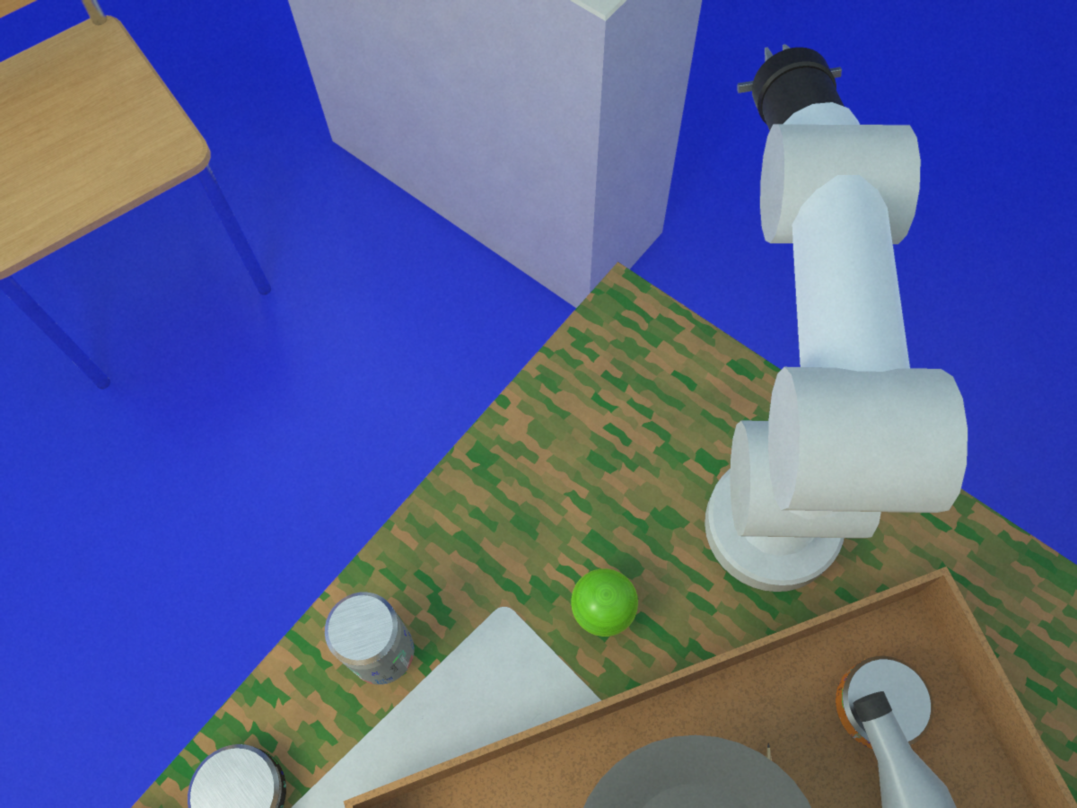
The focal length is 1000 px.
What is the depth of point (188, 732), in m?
1.791
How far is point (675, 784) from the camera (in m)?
0.868
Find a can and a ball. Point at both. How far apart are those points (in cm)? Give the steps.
Can: pixel (897, 690), depth: about 95.1 cm
Ball: pixel (604, 602), depth: about 96.4 cm
Difference in the image plane: about 28.9 cm
Depth difference = 96.4 - 95.1 = 1.3 cm
Distance = sqrt(difference in the image plane^2 + depth difference^2) = sqrt(28.9^2 + 1.3^2) = 28.9 cm
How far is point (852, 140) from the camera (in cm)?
86.4
